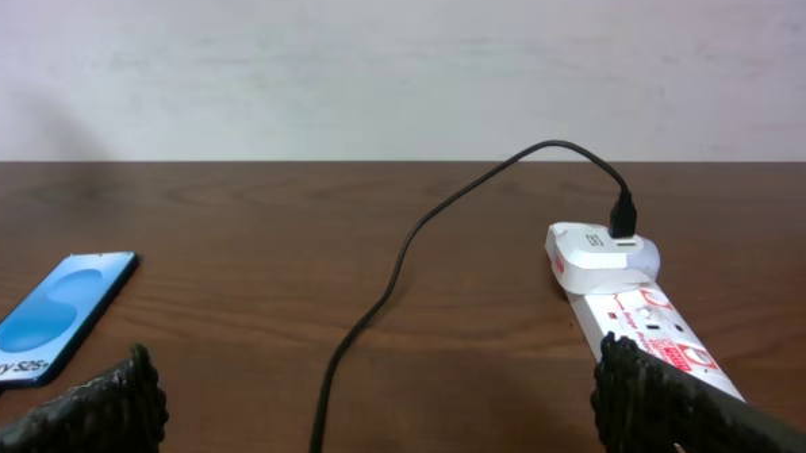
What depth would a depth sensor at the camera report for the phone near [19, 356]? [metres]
0.318m
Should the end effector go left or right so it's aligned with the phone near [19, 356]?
Left
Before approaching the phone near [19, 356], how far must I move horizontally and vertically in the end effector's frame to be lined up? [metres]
0.257m left, 0.144m down
